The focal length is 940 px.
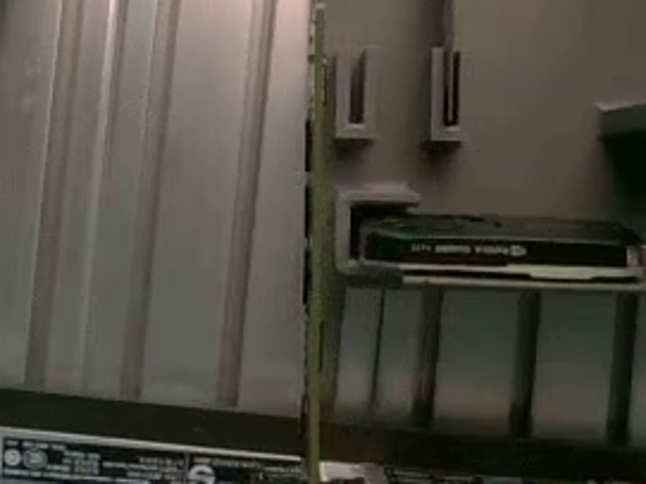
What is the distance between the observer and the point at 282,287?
15.18 inches

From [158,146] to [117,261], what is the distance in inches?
1.95

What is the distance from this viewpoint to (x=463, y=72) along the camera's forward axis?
0.362 m

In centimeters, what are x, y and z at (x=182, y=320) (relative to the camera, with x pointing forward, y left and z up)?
(38.4, 5.7, -3.1)

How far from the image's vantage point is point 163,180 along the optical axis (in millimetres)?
381

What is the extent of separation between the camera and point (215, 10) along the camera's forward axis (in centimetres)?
37.9

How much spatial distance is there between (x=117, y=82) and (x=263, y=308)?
0.110 meters

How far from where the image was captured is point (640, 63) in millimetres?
382

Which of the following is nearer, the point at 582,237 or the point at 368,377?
the point at 582,237

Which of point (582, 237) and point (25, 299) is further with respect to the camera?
point (25, 299)

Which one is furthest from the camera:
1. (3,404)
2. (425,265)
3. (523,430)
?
(523,430)

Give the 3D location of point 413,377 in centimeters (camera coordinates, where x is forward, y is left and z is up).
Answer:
(39.1, -3.6, -5.4)

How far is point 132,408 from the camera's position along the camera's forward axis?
0.373m

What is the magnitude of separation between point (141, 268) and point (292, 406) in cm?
8.3

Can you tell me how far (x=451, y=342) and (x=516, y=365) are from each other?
28 mm

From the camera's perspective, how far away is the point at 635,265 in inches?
12.34

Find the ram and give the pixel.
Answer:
(313,275)

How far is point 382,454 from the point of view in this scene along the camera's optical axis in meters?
0.378
